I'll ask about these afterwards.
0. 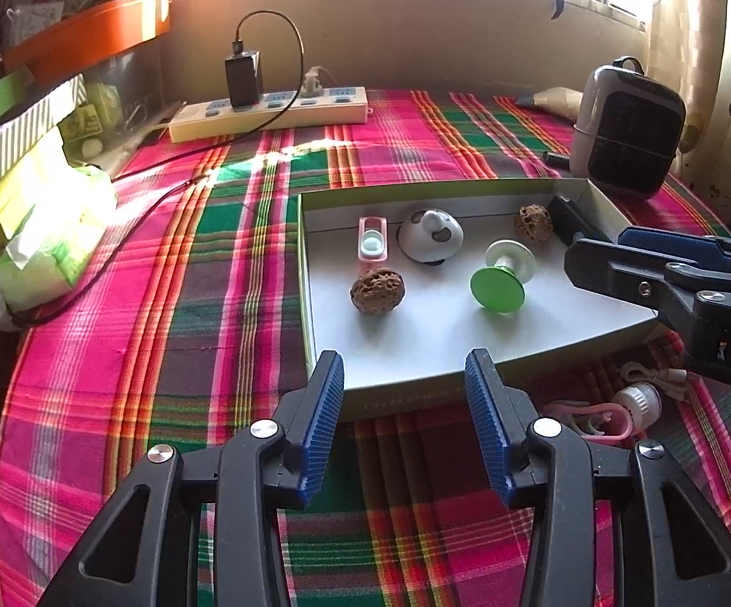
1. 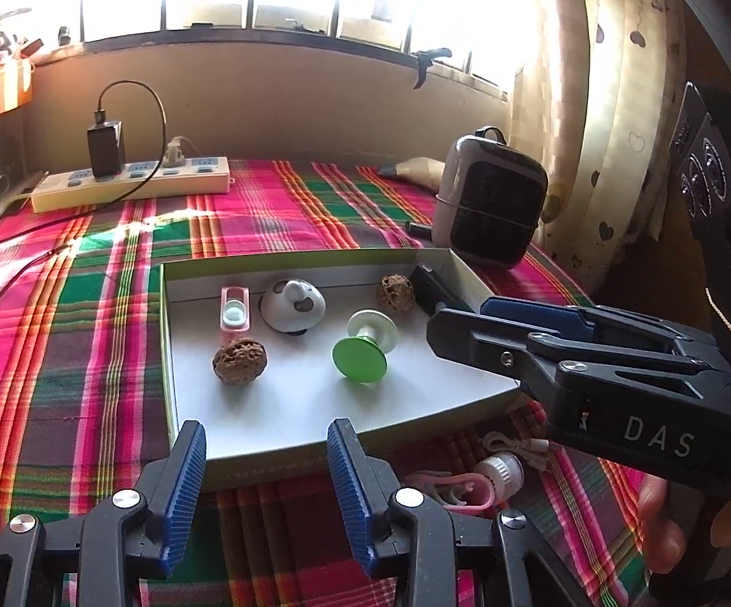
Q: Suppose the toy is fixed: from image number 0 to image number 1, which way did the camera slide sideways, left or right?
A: right
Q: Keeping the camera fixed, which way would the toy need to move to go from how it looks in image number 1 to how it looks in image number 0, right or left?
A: right
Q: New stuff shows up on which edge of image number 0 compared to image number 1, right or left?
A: left
